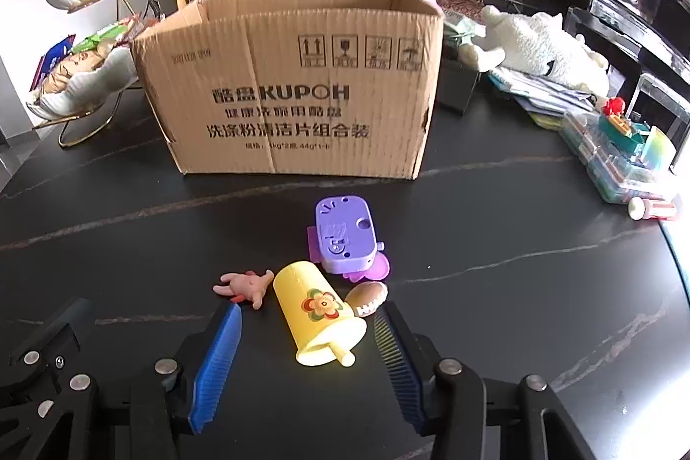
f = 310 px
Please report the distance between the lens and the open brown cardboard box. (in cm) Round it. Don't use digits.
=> Twenty-two centimetres
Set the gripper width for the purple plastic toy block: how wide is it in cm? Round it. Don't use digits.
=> Four centimetres
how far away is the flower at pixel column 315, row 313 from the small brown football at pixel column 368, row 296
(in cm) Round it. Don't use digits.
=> Four centimetres
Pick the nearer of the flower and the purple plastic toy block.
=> The flower
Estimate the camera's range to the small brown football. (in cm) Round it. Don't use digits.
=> Nineteen centimetres
